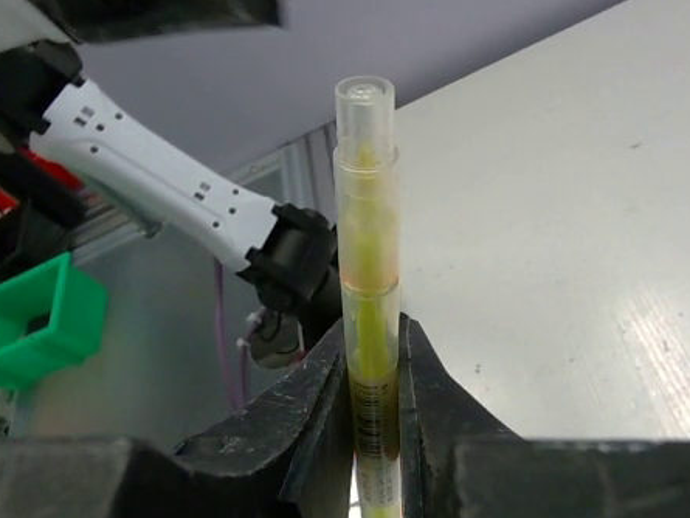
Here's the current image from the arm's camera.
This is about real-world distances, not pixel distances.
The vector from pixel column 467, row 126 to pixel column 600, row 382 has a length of 35.7 cm.
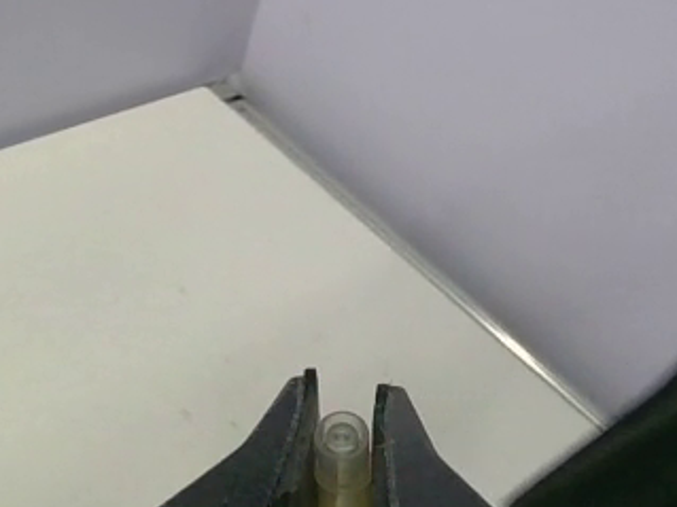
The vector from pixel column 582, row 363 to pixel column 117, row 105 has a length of 52.1 cm.
